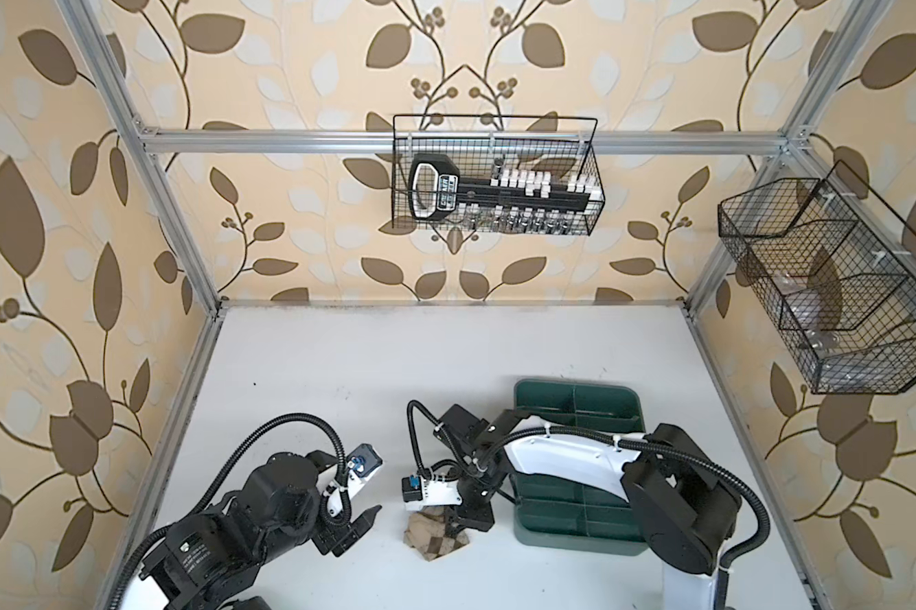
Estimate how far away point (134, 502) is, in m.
0.96
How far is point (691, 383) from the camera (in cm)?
108.2
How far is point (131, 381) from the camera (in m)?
0.94
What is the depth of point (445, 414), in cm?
76.6
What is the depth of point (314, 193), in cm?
102.9
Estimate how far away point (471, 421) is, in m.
0.75
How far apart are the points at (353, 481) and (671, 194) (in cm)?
88.2
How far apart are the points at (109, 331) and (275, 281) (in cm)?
41.1
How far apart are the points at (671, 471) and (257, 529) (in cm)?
44.0
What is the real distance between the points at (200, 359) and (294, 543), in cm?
75.8
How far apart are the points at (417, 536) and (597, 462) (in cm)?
37.5
